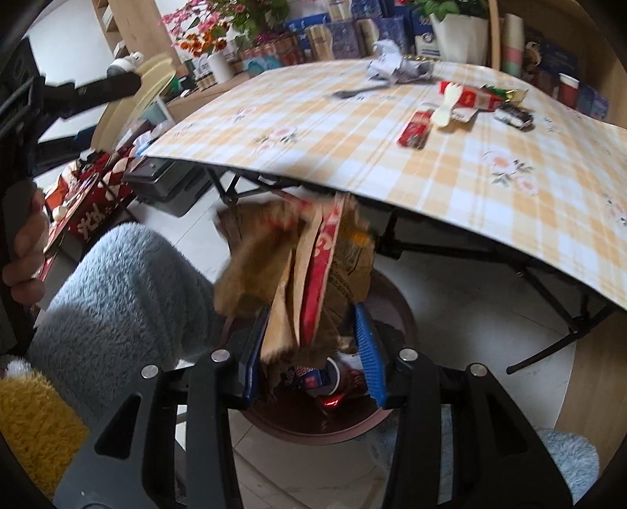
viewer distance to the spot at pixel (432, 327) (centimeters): 56
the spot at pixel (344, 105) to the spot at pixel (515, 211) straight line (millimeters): 274
